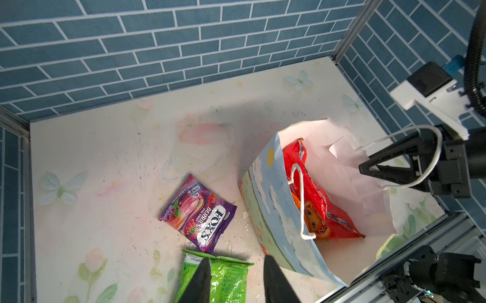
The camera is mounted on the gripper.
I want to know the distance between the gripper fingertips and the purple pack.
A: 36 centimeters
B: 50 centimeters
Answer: A: 36 centimeters
